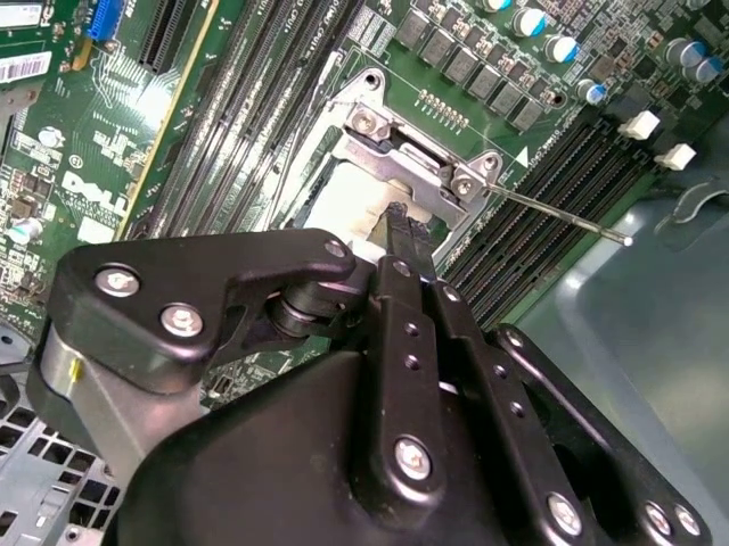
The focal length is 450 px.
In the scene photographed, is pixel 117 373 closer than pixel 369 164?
Yes

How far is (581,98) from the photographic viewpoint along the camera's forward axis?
0.165 metres

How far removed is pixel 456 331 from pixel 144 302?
0.066m

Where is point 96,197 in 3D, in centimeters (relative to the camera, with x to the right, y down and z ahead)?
(-11.0, -3.0, 18.5)

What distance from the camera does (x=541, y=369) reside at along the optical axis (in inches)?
4.33

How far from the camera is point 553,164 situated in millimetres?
175

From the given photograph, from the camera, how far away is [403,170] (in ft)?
0.549

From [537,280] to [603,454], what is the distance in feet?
0.402

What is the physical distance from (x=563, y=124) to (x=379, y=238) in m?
0.086

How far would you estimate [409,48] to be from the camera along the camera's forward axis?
15.2 cm

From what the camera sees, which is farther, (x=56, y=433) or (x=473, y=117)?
(x=56, y=433)

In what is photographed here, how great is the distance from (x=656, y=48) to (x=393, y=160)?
0.100 m

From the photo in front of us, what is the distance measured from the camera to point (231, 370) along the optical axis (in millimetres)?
231

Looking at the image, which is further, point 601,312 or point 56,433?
point 56,433

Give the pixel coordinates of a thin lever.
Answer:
(587, 225)

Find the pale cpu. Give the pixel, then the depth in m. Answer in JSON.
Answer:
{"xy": [336, 209], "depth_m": 0.179}

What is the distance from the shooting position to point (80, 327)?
6.7 centimetres

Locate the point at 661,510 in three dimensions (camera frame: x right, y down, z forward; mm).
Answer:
(53, 43, 79)

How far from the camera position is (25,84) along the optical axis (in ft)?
0.436
